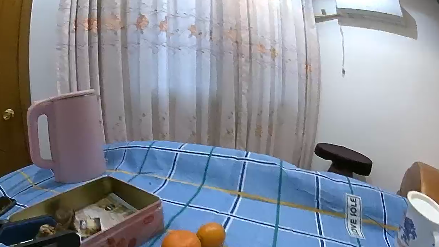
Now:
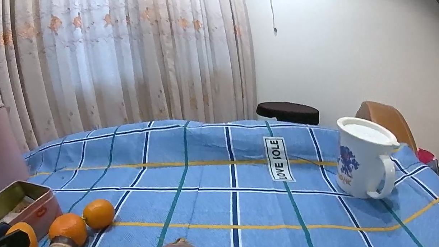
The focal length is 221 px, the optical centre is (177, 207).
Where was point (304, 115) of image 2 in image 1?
[359, 164]
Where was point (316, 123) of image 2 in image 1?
[368, 174]
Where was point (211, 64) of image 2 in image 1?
[280, 95]
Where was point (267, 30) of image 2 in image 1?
[335, 70]
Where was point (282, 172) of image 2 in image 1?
[355, 228]
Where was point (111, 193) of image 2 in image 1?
[212, 215]
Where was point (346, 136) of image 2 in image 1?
[412, 210]
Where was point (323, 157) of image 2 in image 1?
[387, 221]
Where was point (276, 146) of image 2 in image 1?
[354, 204]
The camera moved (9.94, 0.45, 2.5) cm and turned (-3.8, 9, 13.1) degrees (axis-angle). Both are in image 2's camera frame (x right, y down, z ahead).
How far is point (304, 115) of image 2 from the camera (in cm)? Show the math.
Match in image 1: (359, 164)
Lens distortion: too large to triangulate
Estimated depth ~ 154.3 cm
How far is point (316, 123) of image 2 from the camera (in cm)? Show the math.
Match in image 1: (368, 174)
Lens distortion: too large to triangulate
Estimated depth ~ 155.3 cm
